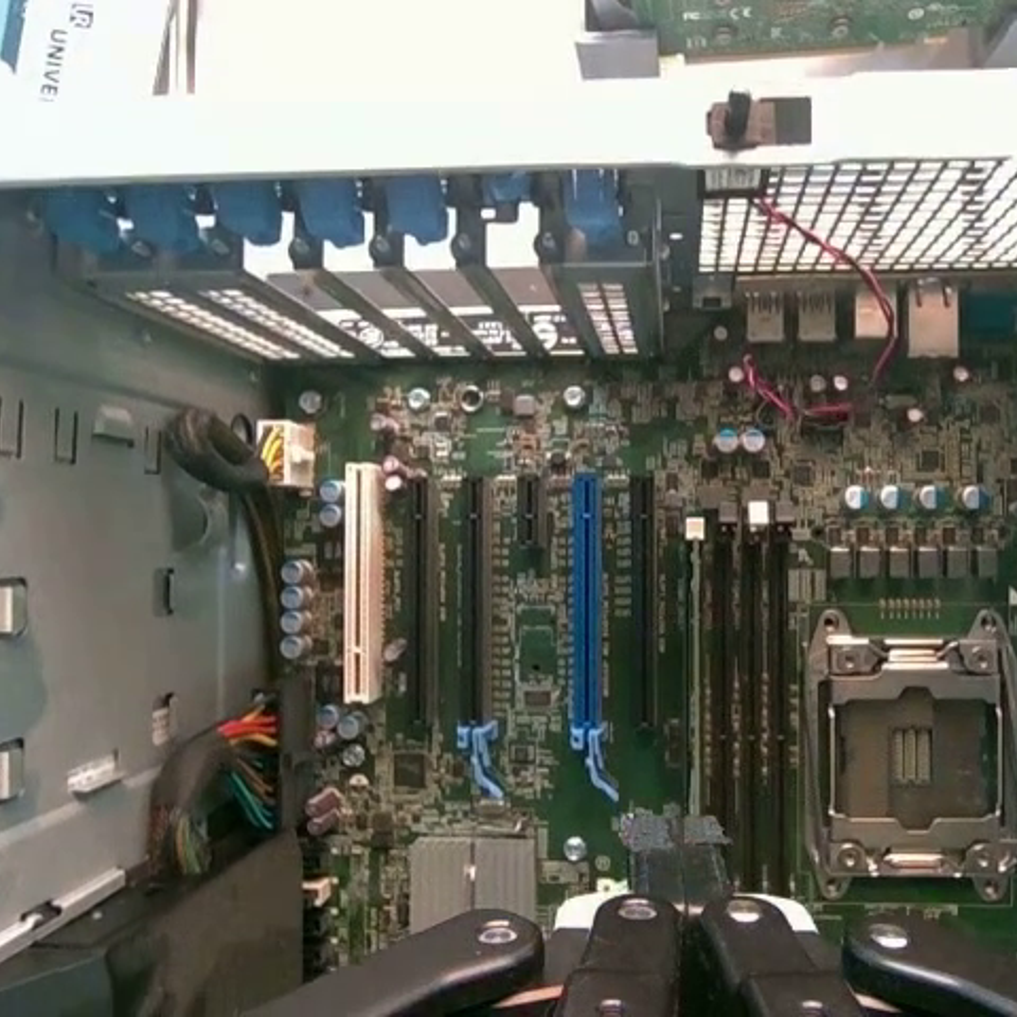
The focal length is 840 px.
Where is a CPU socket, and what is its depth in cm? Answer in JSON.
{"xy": [916, 753], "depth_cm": 29.9}
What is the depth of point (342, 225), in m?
0.20
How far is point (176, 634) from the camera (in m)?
0.26
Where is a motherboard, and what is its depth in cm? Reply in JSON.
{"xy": [596, 598], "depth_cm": 30.1}
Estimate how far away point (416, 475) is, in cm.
31.0
